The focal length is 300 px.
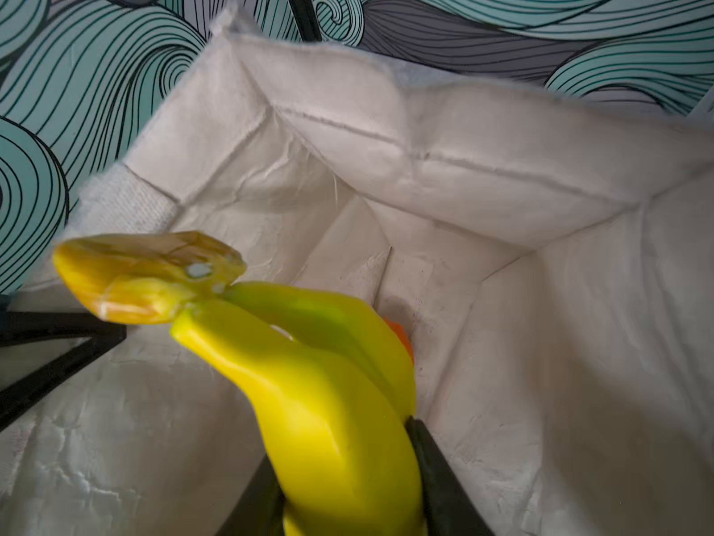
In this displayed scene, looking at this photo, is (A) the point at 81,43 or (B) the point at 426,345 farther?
(A) the point at 81,43

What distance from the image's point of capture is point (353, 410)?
6.5cm

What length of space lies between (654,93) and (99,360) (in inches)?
24.54

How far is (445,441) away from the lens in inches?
11.00

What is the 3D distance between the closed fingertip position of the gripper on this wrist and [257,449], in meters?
0.185

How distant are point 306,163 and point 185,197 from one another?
0.207 feet

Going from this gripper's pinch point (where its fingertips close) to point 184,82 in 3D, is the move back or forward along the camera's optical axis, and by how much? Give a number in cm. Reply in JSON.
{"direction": "forward", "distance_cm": 1.8}

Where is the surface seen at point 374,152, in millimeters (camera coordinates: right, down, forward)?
(7, -44, 122)

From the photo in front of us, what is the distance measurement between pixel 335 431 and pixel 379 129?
8.7cm

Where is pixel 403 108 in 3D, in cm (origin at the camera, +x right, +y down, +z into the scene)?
(1.4, -4.5, 9.1)

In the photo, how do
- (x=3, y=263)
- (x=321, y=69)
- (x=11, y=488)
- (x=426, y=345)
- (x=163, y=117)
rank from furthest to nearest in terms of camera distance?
1. (x=3, y=263)
2. (x=426, y=345)
3. (x=11, y=488)
4. (x=163, y=117)
5. (x=321, y=69)

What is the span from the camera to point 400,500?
66 millimetres

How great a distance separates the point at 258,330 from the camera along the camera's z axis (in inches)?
2.84

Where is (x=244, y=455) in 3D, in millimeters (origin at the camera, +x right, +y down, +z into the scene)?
(-29, 45, 76)

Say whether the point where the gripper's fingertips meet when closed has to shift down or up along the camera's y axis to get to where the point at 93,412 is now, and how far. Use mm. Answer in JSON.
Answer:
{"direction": "down", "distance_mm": 28}

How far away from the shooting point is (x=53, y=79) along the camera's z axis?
361 mm

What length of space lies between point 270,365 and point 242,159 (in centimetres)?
10.3

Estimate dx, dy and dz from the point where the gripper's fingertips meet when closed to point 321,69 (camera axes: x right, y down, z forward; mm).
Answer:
(-9, -111, 4)

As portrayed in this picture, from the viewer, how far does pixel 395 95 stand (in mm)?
89

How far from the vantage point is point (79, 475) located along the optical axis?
15.8 centimetres

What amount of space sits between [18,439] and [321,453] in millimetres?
188

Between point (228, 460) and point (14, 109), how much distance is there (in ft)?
1.492

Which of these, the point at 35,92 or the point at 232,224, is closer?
the point at 232,224

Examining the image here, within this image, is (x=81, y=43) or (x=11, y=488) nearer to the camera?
(x=11, y=488)

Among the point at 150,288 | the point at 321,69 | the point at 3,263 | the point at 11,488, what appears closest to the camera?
the point at 150,288

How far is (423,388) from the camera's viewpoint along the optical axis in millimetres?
313

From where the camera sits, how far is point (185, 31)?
1.475 feet
